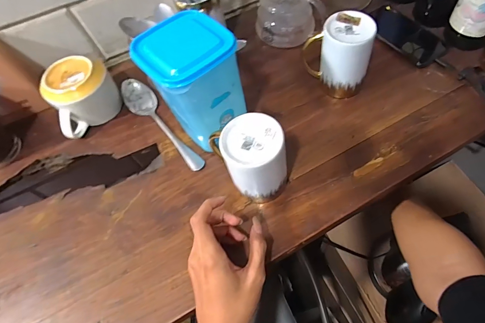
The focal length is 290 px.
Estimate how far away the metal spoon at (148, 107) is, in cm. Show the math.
Opposite edges: (125, 80), (197, 171)
Actual size across the view ≈ 17.7 cm
Apparent size = sqrt((197 - 125)^2 + (171 - 80)^2) = 116 px
Depth = focal length * actual size / apparent size = 290 * 17.7 / 116 = 44.2 cm
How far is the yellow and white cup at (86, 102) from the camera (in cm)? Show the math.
Opposite edges: (59, 59), (99, 125)
Actual size across the view ≈ 11.6 cm
Apparent size = sqrt((99 - 59)^2 + (125 - 59)^2) = 77 px
Depth = focal length * actual size / apparent size = 290 * 11.6 / 77 = 43.7 cm
